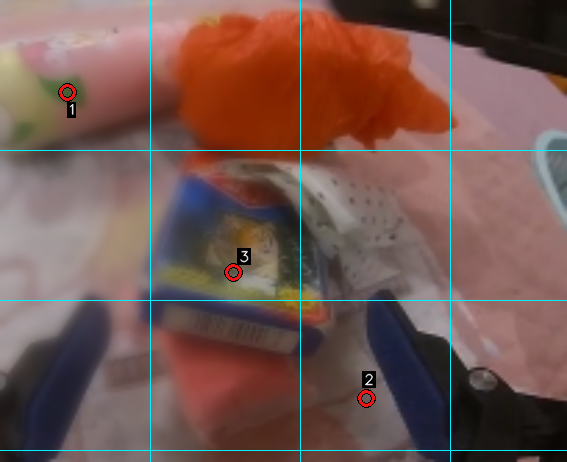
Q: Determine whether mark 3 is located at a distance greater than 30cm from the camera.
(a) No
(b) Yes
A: a
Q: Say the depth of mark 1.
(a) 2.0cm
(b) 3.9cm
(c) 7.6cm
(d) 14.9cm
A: d
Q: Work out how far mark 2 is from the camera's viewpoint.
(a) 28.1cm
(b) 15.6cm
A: b
